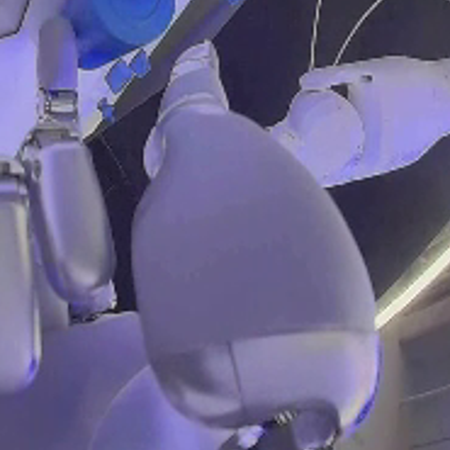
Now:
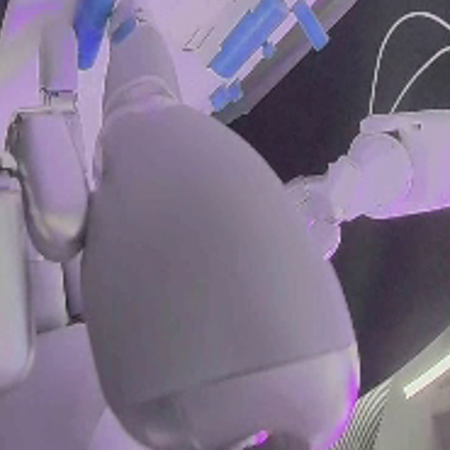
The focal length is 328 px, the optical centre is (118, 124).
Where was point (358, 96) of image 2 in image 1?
[297, 40]
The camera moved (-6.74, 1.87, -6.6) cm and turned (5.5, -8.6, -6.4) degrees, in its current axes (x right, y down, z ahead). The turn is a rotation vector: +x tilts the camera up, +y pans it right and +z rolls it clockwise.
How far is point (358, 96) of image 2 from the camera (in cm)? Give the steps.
In image 1: (297, 40)
Lens distortion: too large to triangulate
Depth by eye: about 65.4 cm
